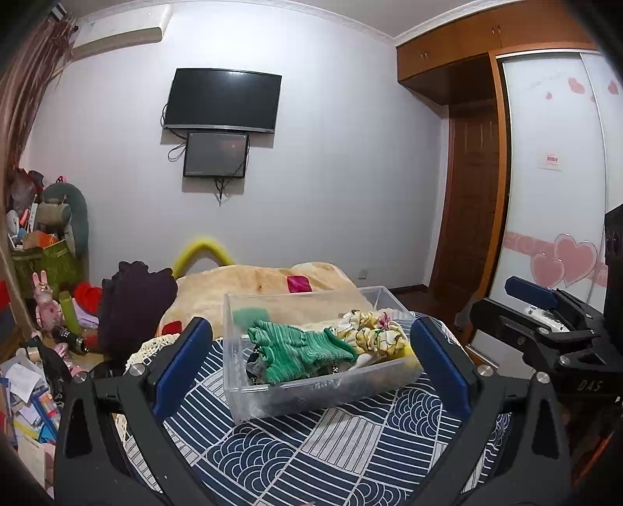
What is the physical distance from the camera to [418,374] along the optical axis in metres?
0.273

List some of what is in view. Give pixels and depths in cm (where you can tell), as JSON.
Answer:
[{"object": "dark garment", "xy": [136, 300], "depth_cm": 59.4}, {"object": "blue patterned cloth", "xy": [312, 448], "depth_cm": 19.3}, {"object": "clear plastic bin", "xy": [234, 350]}, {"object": "wardrobe", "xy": [553, 175]}, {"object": "yellow floral fabric", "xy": [370, 331], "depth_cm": 26.7}]

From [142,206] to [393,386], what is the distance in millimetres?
1633

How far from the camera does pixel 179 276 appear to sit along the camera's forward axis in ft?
4.769

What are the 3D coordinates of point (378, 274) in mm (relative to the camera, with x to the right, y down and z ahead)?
(607, 207, 2133)

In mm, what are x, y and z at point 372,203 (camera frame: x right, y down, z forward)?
(499, -393, 1900)

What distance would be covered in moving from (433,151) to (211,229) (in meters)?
2.121

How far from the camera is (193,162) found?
49.72 inches

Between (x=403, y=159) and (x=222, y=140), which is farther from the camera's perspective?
(x=403, y=159)

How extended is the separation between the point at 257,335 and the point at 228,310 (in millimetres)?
84

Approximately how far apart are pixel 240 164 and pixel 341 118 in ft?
2.755

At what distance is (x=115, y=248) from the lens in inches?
48.61

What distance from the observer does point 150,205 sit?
4.194 ft

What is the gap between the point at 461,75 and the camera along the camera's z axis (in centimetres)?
120.8

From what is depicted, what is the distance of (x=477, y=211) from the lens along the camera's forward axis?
1.726 m

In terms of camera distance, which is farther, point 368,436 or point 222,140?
point 222,140

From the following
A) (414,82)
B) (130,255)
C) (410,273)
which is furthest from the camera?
(410,273)

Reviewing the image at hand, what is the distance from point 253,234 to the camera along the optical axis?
1.610m
